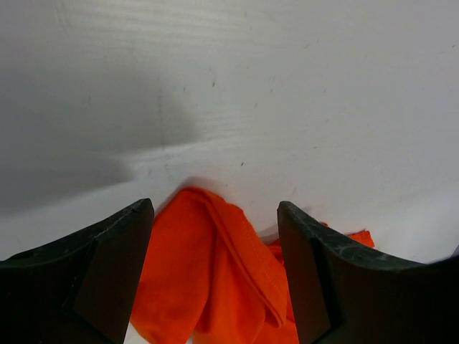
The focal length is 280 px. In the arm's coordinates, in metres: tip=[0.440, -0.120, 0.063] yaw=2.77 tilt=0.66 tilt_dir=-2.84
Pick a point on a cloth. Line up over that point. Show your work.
Cloth: pixel (212, 284)
Where the gripper would land: (183, 175)
Error right in the image ≈ 0.007 m
Error up in the image ≈ -0.081 m
Image right, in the arm's axes = (cos(yaw), sin(yaw)) = (cos(2.77), sin(2.77)) = (-0.932, 0.363)
Image up, in the arm's axes = (-sin(yaw), cos(yaw)) = (-0.363, -0.932)
Move = error right × image right + error up × image up = 0.007 × (-0.932, 0.363) + (-0.081) × (-0.363, -0.932) = (0.023, 0.078) m
New position = tip + move = (0.440, -0.120) + (0.023, 0.078) = (0.463, -0.042) m
Length of the move = √(0.023² + 0.078²) = 0.081 m
Lined up already (within 0.02 m)? 0.081 ≥ 0.02, so no
